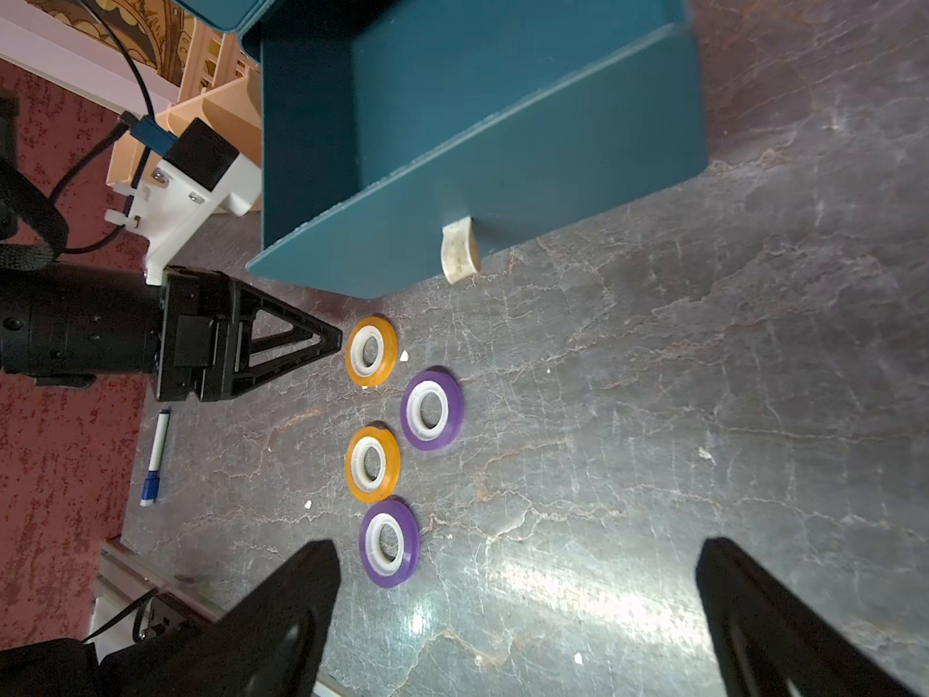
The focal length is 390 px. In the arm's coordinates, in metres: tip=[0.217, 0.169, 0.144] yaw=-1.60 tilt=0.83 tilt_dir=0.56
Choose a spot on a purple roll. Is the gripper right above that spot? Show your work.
Purple roll: pixel (388, 542)
Going straight down, the gripper lands at: (645, 489)
Offset right in the image ≈ -0.190 m
Offset up in the image ≈ -0.051 m
Image right, in the arm's axes = (cos(yaw), sin(yaw)) = (cos(-1.60), sin(-1.60)) = (-0.029, -1.000)
Image up, in the arm's axes = (-sin(yaw), cos(yaw)) = (1.000, -0.029)
Move = offset right * image right + offset up * image up = -0.190 * (-0.029, -1.000) + (-0.051) * (1.000, -0.029) = (-0.045, 0.191) m
Target = tip + move = (0.217, 0.169) + (-0.045, 0.191) = (0.172, 0.360) m
Length of the move = sqrt((-0.045)^2 + 0.191^2) = 0.196 m
Lined up (within 0.02 m)? 0.196 >= 0.02, so no
